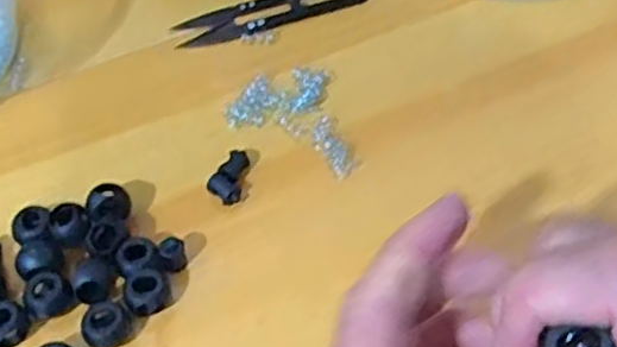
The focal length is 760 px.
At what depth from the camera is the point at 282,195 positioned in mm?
317

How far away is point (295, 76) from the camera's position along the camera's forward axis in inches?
13.89

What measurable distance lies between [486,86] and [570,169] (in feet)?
0.183

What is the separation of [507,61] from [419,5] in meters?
0.054

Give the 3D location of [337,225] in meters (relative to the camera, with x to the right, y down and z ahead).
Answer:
(0.012, 0.021, 0.308)

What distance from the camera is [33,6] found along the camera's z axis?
385mm

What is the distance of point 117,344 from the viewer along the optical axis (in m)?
0.275

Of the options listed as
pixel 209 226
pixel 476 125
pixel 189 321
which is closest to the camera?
pixel 189 321

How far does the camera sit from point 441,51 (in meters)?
0.367

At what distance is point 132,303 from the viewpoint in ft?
0.915

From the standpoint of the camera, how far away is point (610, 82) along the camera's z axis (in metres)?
0.353

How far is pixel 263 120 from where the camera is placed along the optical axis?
1.110 feet

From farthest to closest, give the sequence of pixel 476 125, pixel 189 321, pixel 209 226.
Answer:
pixel 476 125 > pixel 209 226 > pixel 189 321

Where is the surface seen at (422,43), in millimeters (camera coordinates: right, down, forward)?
(55, -63, 370)

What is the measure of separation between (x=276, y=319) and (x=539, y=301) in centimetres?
13.8

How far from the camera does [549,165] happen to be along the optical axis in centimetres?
32.7

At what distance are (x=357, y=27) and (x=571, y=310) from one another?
0.806 ft

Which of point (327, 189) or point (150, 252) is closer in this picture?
point (150, 252)

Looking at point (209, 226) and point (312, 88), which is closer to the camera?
point (209, 226)

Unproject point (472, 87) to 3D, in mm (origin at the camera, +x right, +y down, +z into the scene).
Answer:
(76, -40, 354)

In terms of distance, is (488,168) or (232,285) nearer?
(232,285)

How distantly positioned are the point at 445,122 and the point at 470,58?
4.2 cm
